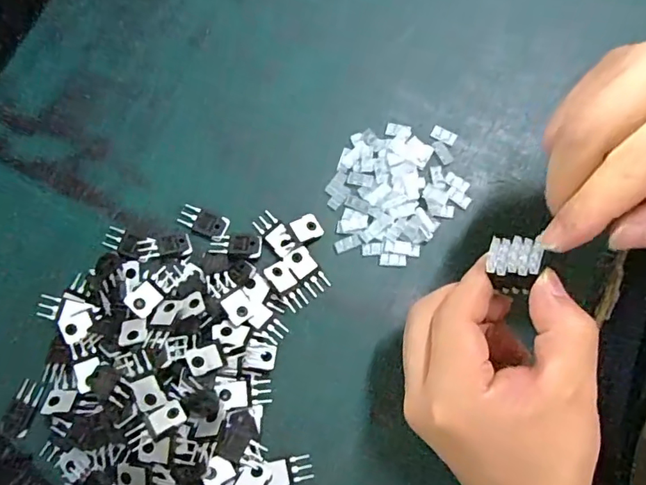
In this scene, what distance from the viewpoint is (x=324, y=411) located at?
281 mm

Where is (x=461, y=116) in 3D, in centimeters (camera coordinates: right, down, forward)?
(9.0, -8.1, 33.4)

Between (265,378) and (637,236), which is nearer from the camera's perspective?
(637,236)

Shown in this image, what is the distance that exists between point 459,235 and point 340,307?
0.280ft

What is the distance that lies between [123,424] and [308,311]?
0.388 ft

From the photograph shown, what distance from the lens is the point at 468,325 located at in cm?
22.8

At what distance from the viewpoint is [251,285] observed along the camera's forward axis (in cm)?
29.8

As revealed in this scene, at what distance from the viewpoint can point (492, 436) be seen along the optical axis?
0.678ft

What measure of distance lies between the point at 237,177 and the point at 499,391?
20.0 centimetres

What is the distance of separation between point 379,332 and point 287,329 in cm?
5.5

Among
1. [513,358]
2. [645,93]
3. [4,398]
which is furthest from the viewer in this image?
[4,398]

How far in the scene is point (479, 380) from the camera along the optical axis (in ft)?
0.699

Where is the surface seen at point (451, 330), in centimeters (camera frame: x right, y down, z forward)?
(5.8, 4.1, 22.8)

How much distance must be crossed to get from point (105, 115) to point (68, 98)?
0.029 m

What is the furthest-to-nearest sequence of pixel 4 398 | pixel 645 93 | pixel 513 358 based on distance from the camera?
pixel 4 398, pixel 513 358, pixel 645 93

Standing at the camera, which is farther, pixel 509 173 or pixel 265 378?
pixel 509 173

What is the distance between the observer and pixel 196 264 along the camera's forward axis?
30.2cm

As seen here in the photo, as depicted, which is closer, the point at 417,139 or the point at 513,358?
the point at 513,358

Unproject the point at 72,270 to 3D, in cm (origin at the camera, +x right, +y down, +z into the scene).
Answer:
(-15.7, 1.8, 30.8)

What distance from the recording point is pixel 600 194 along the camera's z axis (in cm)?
20.3

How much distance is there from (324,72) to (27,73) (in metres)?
0.202

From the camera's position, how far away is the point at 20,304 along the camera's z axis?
1.002 feet

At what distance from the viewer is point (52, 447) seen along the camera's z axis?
0.906 ft
